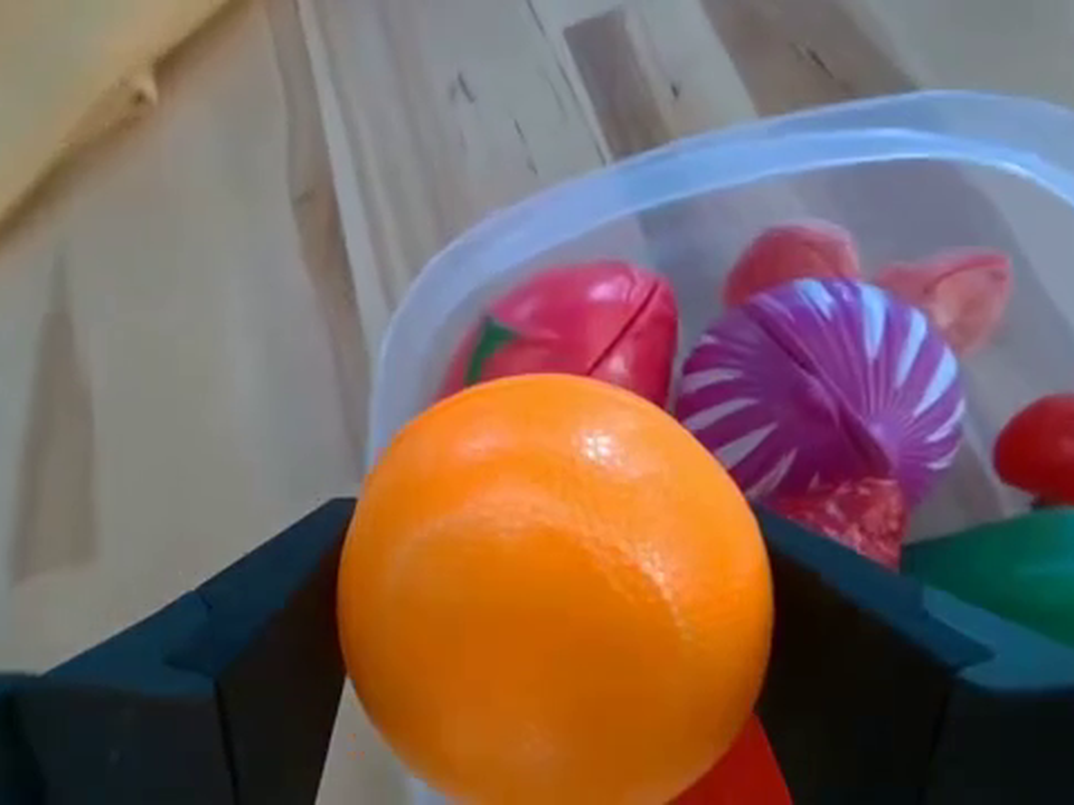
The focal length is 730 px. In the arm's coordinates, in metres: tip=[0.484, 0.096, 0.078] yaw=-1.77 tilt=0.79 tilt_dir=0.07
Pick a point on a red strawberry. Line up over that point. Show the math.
Red strawberry: pixel (853, 510)
Going straight down, the gripper lands at: (540, 530)
Offset right in the image ≈ 0.052 m
Offset up in the image ≈ 0.007 m
Image right, in the arm's axes = (cos(yaw), sin(yaw)) = (cos(-1.77), sin(-1.77)) = (-0.198, -0.980)
Image up, in the arm's axes = (-sin(yaw), cos(yaw)) = (0.980, -0.198)
Move = offset right · image right + offset up · image up = 0.052 · (-0.198, -0.980) + 0.007 · (0.980, -0.198) = (-0.003, -0.052) m
Goal = tip + move = (0.484, 0.096) + (-0.003, -0.052) = (0.481, 0.044) m
Distance to move = √((-0.003)² + (-0.052)²) = 0.052 m
Lined up already (within 0.02 m)? 0.052 ≥ 0.02, so no
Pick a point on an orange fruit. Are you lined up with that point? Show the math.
Orange fruit: pixel (556, 578)
Going straight down, the gripper lands at: (540, 530)
Offset right in the image ≈ 0.008 m
Offset up in the image ≈ -0.013 m
Image right, in the arm's axes = (cos(yaw), sin(yaw)) = (cos(-1.77), sin(-1.77)) = (-0.198, -0.980)
Image up, in the arm's axes = (-sin(yaw), cos(yaw)) = (0.980, -0.198)
Move = offset right · image right + offset up · image up = 0.008 · (-0.198, -0.980) + (-0.013) · (0.980, -0.198) = (-0.014, -0.005) m
Goal = tip + move = (0.484, 0.096) + (-0.014, -0.005) = (0.470, 0.091) m
Distance to move = √((-0.014)² + (-0.005)²) = 0.015 m
Lined up (within 0.02 m)? 0.015 < 0.02, so yes
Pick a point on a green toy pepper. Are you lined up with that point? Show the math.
Green toy pepper: pixel (1061, 569)
Going straight down, the gripper lands at: (540, 530)
Offset right in the image ≈ 0.086 m
Offset up in the image ≈ -0.002 m
Image right, in the arm's axes = (cos(yaw), sin(yaw)) = (cos(-1.77), sin(-1.77)) = (-0.198, -0.980)
Image up, in the arm's axes = (-sin(yaw), cos(yaw)) = (0.980, -0.198)
Move = offset right · image right + offset up · image up = 0.086 · (-0.198, -0.980) + (-0.002) · (0.980, -0.198) = (-0.019, -0.084) m
Goal = tip + move = (0.484, 0.096) + (-0.019, -0.084) = (0.465, 0.012) m
Distance to move = √((-0.019)² + (-0.084)²) = 0.086 m
Lined up (within 0.02 m)? 0.086 ≥ 0.02, so no
